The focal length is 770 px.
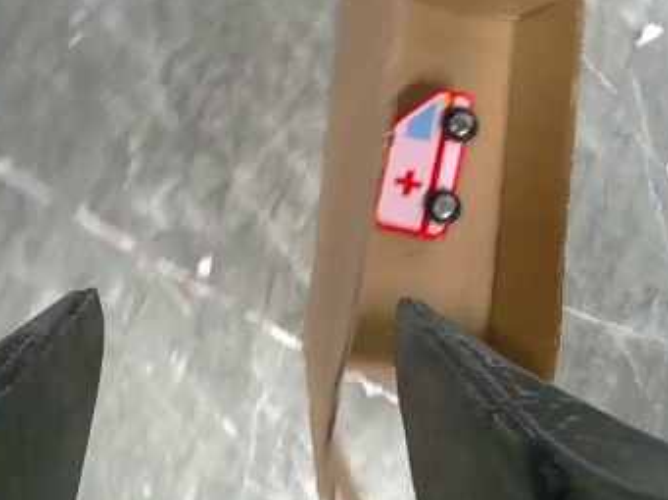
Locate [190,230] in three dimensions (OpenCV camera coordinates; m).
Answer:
(-0.067, -0.009, 0.353)

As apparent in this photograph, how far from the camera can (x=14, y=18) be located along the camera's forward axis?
336 millimetres

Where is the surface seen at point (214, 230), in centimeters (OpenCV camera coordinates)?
(-5.6, -0.9, 35.6)

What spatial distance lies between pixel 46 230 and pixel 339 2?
173mm

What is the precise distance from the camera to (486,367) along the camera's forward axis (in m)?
0.114

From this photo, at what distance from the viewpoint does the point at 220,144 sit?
356 mm

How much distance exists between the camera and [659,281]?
0.405m

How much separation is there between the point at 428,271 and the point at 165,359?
0.431ft

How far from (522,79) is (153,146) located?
0.179 m

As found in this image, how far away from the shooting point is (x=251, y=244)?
1.179 ft

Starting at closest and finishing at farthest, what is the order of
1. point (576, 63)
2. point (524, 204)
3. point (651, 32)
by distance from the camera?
point (576, 63)
point (524, 204)
point (651, 32)

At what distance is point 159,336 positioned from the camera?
35.0cm

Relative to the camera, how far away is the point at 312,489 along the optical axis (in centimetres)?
36.5

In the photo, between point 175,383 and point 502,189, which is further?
point 502,189

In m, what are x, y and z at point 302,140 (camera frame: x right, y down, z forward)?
(-0.015, -0.052, 0.365)

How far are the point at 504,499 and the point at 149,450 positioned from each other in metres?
0.283

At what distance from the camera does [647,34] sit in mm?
405

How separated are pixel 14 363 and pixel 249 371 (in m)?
0.256

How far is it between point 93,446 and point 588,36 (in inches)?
12.37

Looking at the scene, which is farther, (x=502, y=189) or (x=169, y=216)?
(x=502, y=189)

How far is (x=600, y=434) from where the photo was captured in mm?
88

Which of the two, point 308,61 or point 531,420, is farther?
point 308,61

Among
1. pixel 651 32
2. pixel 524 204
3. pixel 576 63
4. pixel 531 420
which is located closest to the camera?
pixel 531 420
